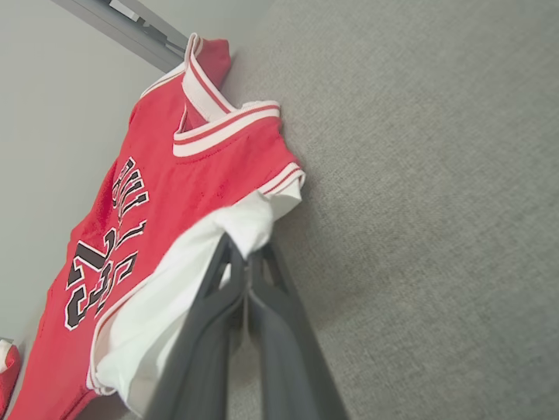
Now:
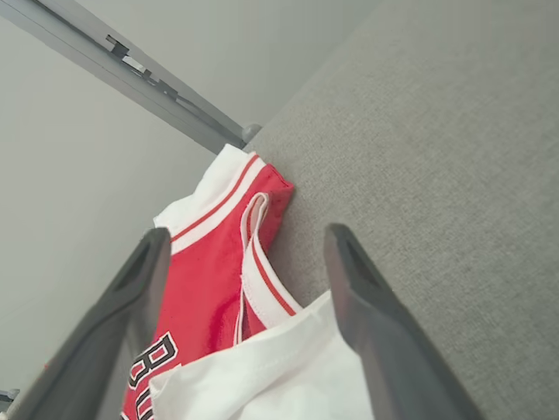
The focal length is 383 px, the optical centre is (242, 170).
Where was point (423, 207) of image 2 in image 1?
[360, 81]
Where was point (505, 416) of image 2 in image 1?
[413, 235]
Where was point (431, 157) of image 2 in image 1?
[370, 37]
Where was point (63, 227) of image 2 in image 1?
[55, 175]
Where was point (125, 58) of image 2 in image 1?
out of view
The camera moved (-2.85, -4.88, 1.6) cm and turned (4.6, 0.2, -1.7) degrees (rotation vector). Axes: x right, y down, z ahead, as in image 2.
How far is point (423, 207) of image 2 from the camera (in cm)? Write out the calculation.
Match in image 1: (360, 81)
Lens distortion: small
Corrected for the turn = (360, 81) rotated by (-4.6, -0.2, 1.7) degrees = (359, 116)
Shift in y = 116 − 207 = -91 px
Pixels from centre = 116 − 170 = -54 px
Depth = (focal length × move down − pixels from centre × move ahead) ÷ shift = (383 × (-4.88) − (-54) × 1.6) ÷ (-91) = (-1869.04 − (-86.4)) ÷ (-91) = -1782.64 ÷ (-91) = 19.6 cm
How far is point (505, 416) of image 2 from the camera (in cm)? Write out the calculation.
Match in image 1: (413, 235)
Lens distortion: too large to triangulate
Estimated depth ≈ 13.4 cm
